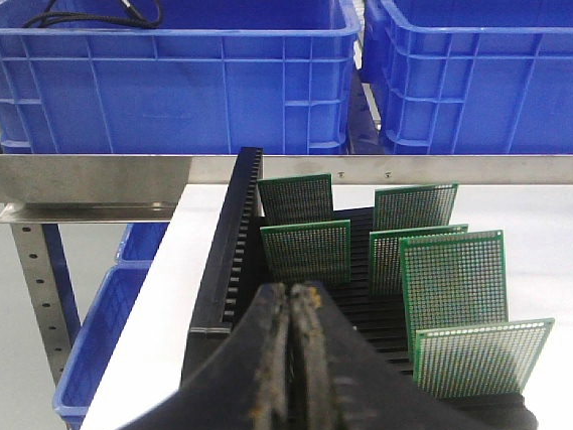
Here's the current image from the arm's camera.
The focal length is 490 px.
In camera coordinates, the surface at (31, 116) has a depth of 22 in.
In this image, the depth of the rack located at (230, 251) is roughly 12 in.
Measured from the camera, the closer of the surface at (301, 304) and the surface at (568, 42) is the surface at (301, 304).
Along the camera's viewing axis, the surface at (449, 25) is 31 in out.
A string stretched from the rack located at (230, 251) to the surface at (434, 2) would measure 26 in.
The range from the camera to the surface at (131, 103) is 22 in.
